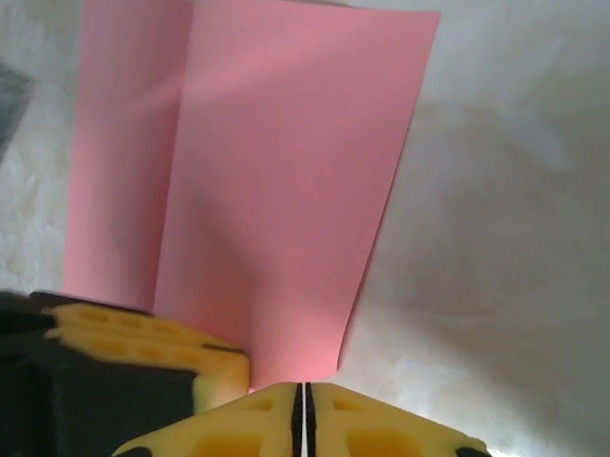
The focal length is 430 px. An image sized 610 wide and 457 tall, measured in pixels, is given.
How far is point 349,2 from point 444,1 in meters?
0.027

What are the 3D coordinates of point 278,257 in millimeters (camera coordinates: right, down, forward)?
(-8, 9, 137)

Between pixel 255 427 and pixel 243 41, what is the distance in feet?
0.388

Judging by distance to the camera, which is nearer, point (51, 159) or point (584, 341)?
point (584, 341)

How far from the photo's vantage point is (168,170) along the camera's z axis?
0.173m

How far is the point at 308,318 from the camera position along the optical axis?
131mm

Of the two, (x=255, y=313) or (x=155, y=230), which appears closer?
(x=255, y=313)

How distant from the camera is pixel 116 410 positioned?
100mm

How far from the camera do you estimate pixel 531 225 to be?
0.090 meters

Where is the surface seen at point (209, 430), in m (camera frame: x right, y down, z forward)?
(-0.016, 0.034, 0.069)

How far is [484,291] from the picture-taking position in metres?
0.097

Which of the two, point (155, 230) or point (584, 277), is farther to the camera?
point (155, 230)

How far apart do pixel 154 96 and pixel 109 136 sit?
0.041m

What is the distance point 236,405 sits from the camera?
7.7 cm

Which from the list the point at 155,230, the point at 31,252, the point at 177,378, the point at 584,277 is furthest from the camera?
the point at 31,252

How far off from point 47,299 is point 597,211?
0.148 m

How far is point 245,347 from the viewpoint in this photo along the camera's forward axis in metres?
0.150

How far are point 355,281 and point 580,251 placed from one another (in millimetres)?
54

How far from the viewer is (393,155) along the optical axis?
109 millimetres

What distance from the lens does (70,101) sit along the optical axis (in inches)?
8.86

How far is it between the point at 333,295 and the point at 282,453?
0.212 feet

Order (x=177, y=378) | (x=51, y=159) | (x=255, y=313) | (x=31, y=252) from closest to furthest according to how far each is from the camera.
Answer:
(x=177, y=378) → (x=255, y=313) → (x=51, y=159) → (x=31, y=252)

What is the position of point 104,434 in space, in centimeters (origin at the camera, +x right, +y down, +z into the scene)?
(-4.8, 4.9, 9.9)
